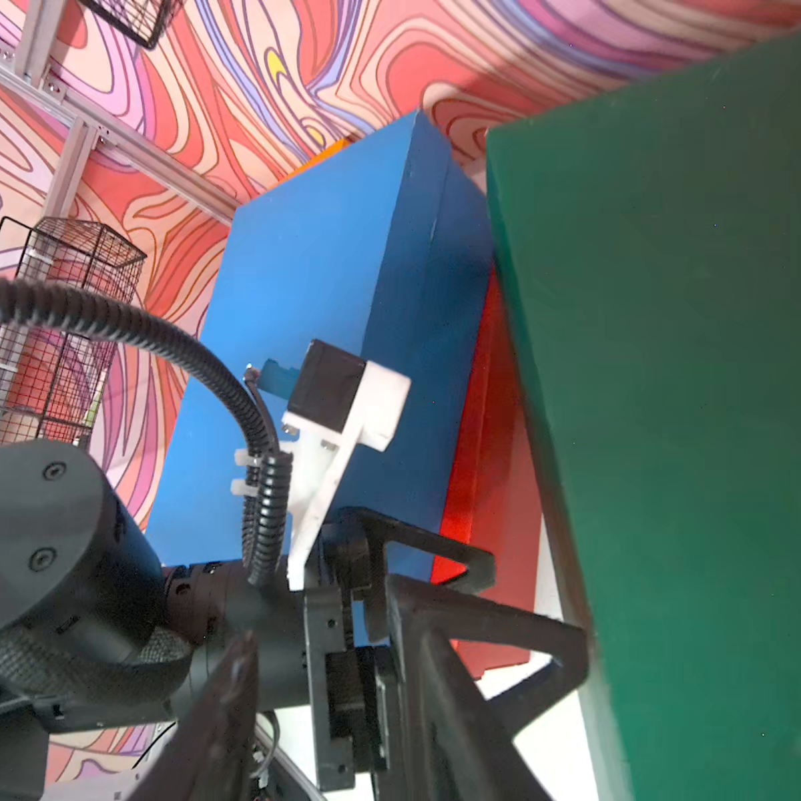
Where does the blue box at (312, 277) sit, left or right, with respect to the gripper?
From what I can see, left.
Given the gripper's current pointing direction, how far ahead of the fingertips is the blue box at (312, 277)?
28.5 centimeters from the fingertips.
